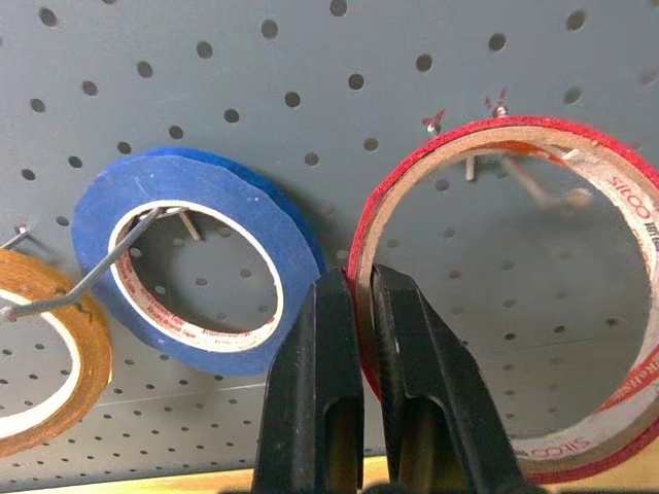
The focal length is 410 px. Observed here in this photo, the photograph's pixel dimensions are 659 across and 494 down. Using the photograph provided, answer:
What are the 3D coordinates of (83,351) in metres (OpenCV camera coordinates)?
(-0.105, 0.046, 0.177)

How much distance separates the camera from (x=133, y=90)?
0.483ft

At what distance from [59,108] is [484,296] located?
7.79 inches

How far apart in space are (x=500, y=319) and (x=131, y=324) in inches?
7.11

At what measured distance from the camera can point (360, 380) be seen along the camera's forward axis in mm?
64

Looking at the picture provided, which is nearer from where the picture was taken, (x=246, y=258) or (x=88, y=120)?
(x=88, y=120)

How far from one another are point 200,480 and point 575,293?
284mm

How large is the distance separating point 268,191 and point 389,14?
0.07 m

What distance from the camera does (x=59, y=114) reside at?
15.4 cm

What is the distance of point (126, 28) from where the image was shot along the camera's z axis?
13.6cm

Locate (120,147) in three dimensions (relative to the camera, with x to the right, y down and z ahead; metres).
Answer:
(-0.081, -0.039, 0.160)

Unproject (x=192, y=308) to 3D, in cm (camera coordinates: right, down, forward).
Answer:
(-6.6, 3.1, 20.3)

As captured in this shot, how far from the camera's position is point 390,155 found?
0.15m

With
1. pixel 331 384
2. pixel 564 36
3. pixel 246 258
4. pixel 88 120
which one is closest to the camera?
pixel 331 384

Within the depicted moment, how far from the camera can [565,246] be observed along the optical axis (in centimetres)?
17.6

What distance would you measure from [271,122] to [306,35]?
0.03m

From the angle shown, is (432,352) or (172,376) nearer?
(432,352)

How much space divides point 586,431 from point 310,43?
0.441 feet

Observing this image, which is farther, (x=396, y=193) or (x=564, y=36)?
(x=564, y=36)

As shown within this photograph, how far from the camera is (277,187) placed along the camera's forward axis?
16.4 cm

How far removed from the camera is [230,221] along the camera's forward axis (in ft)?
0.50

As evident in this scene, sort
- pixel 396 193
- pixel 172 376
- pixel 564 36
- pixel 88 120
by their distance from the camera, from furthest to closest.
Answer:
pixel 172 376, pixel 88 120, pixel 564 36, pixel 396 193

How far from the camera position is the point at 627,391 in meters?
0.10
